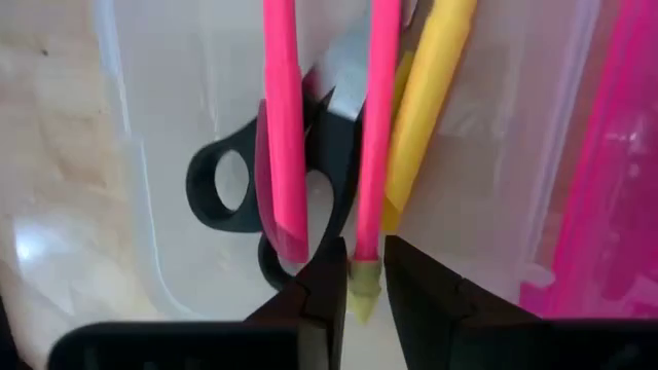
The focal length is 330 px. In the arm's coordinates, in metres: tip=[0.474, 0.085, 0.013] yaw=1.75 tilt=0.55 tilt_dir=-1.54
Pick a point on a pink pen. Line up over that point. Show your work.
Pink pen: pixel (286, 160)
Going straight down, the gripper lands at: (362, 246)
Offset right in the image ≈ -0.015 m
Offset up in the image ≈ 0.030 m
Image right, in the arm's axes = (cos(yaw), sin(yaw)) = (cos(1.75), sin(1.75)) = (-0.178, 0.984)
Image up, in the arm's axes = (-sin(yaw), cos(yaw)) = (-0.984, -0.178)
Move = offset right · image right + offset up · image up = -0.015 · (-0.178, 0.984) + 0.030 · (-0.984, -0.178) = (-0.027, -0.020) m
New position = tip + move = (0.474, 0.085) + (-0.027, -0.020) = (0.447, 0.065) m
Distance to move = √((-0.027)² + (-0.020)²) = 0.034 m
Lined up already (within 0.02 m)? 0.034 ≥ 0.02, so no
